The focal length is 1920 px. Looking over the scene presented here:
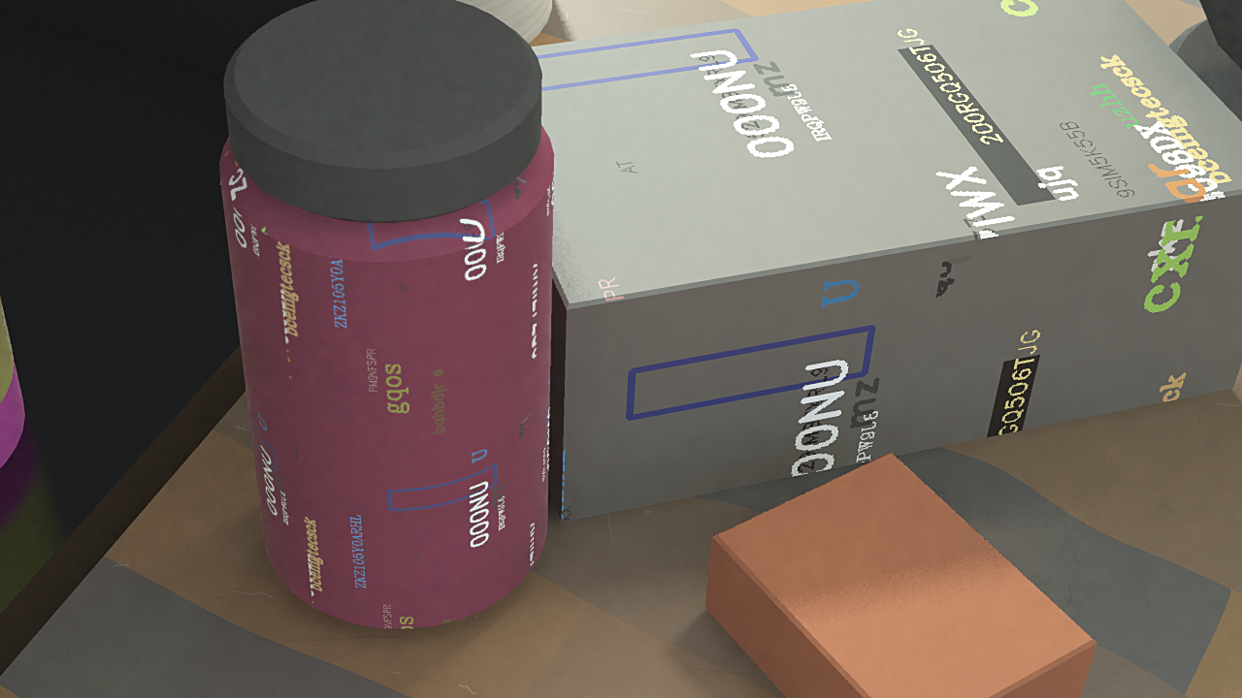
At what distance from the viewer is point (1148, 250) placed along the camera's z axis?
429mm

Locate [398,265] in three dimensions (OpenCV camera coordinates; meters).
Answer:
(-0.039, -0.015, 0.333)

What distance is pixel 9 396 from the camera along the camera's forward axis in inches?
16.25

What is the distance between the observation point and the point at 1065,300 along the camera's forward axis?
43.1 cm

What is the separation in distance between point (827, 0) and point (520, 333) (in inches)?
10.99

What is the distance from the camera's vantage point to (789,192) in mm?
419

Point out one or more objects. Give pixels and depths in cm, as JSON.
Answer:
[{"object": "box", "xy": [875, 238], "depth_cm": 40.7}]

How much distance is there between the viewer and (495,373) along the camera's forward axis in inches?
14.19

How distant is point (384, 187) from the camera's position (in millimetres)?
325

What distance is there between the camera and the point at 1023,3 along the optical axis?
48.3cm

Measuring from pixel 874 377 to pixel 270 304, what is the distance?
14.5 centimetres

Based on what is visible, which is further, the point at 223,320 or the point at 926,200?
the point at 223,320

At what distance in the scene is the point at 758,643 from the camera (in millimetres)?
395

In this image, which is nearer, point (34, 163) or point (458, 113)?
point (458, 113)

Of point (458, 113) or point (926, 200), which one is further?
point (926, 200)

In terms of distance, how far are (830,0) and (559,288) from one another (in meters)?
0.247

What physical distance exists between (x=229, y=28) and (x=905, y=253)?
210 mm

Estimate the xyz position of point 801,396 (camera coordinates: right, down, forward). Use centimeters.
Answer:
(4.0, 1.0, 42.5)
